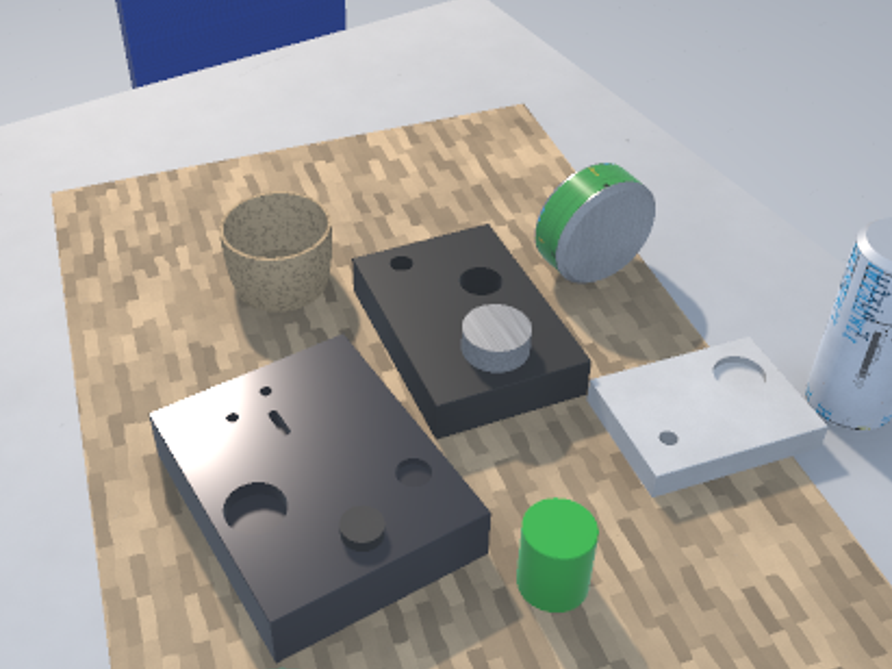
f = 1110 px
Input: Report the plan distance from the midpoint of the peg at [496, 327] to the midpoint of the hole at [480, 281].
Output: 0.067 m
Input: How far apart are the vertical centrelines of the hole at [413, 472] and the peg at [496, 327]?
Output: 0.122 m
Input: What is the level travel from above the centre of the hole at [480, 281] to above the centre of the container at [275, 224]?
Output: 0.150 m
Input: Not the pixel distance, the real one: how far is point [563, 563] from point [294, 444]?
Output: 0.172 m
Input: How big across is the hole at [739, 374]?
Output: 0.033 m
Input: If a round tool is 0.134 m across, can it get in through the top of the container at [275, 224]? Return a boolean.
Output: false
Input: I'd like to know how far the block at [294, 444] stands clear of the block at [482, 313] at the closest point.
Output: 0.021 m
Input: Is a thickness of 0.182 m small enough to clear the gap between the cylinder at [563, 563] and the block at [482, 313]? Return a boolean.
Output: false
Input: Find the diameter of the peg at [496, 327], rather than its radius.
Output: 0.044 m
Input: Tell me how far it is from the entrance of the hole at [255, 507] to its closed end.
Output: 0.011 m
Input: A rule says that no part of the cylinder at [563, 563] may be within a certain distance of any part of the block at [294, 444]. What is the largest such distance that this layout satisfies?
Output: 0.019 m
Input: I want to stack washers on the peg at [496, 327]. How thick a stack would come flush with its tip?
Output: 0.019 m
